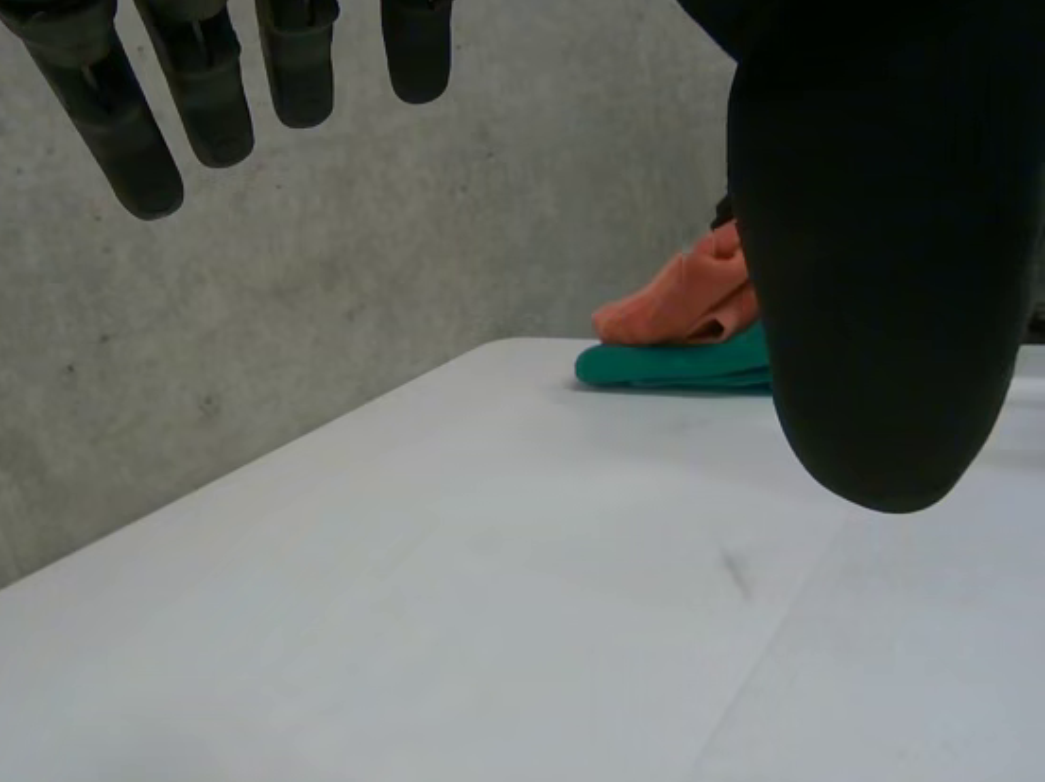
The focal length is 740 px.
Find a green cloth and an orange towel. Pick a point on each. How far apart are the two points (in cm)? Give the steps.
Green cloth: pixel (732, 365), depth ≈ 63.8 cm
Orange towel: pixel (698, 303), depth ≈ 65.0 cm
Gap in the image plane ≈ 6.0 cm
Depth gap = 65.0 − 63.8 = 1.2 cm
Distance = √(gap in the image plane² + depth gap²) = √(6.0² + 1.2²) = 6.1 cm
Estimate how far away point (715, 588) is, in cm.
40.6
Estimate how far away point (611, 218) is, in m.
1.248
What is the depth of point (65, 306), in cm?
63.0
